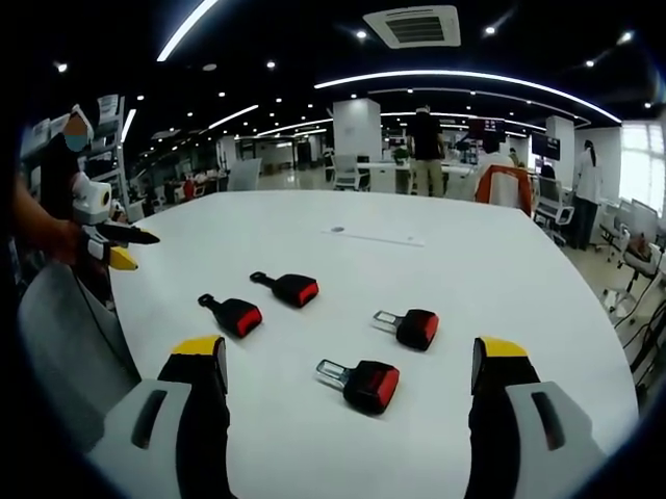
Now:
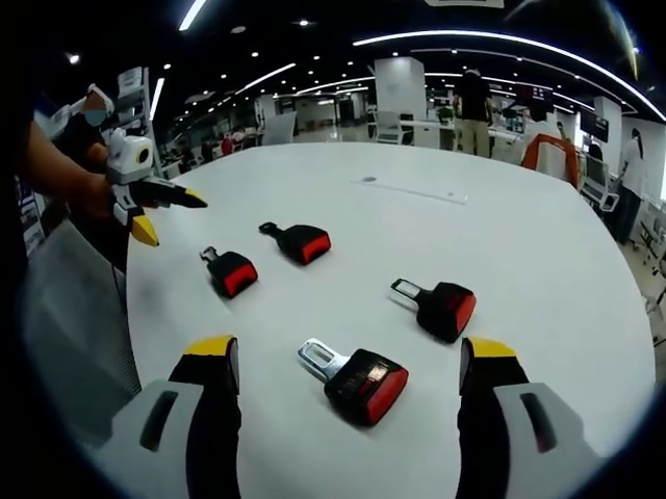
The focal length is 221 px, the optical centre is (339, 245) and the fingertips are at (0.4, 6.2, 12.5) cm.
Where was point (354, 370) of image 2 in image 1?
[362, 373]
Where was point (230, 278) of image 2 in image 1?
[241, 321]
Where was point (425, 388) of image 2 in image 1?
[411, 382]
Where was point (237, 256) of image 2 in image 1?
[241, 302]
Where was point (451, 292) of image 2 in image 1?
[418, 315]
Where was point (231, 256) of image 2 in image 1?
[235, 302]
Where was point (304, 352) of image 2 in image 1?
[320, 369]
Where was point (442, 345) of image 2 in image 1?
[419, 353]
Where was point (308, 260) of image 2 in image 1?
[303, 303]
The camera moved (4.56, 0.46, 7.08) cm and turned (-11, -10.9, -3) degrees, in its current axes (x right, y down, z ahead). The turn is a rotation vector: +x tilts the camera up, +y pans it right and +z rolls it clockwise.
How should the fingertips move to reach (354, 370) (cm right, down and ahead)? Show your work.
In image 1: (362, 373)
Lens distortion: noticeable, but triangulation still works here
With the camera's turn undone = (362, 373) rotated by (11, 10.9, 3) degrees = (397, 327)
Shift in x = 397 - 354 = 43 px
Pixels from centre = 397 - 339 = 58 px
Depth = (focal length * move right - pixels from centre * move ahead) / shift = (221 * 4.56 - 58 * 7.08) / 43 = (1007.76 - 410.64) / 43 = 597.12 / 43 = 13.9 cm
Right of the camera ≈ 1.0 cm
Down from the camera ≈ 9.0 cm
From the fingertips = (right, down, depth) - fingertips = (1.0, 9.0, 13.9) - (0.4, 6.2, 12.5) = (0.6, 2.8, 1.4) cm
Would closing now pinch that exact spot? no
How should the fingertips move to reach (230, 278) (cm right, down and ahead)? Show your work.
In image 1: (241, 321)
Lens distortion: noticeable, but triangulation still works here
With the camera's turn undone = (241, 321) rotated by (11, 10.9, 3) degrees = (289, 269)
Shift in x = 289 - 230 = 59 px
Pixels from centre = 289 - 339 = -50 px
Depth = (focal length * move right - pixels from centre * move ahead) / shift = (221 * 4.56 - (-50) * 7.08) / 59 = (1007.76 - (-354)) / 59 = 1361.76 / 59 = 23.1 cm
Right of the camera ≈ -12.6 cm
Down from the camera ≈ 3.8 cm
From the fingertips = (right, down, depth) - fingertips = (-12.6, 3.8, 23.1) - (0.4, 6.2, 12.5) = (-13.0, -2.4, 10.6) cm
Would closing now pinch that exact spot? no
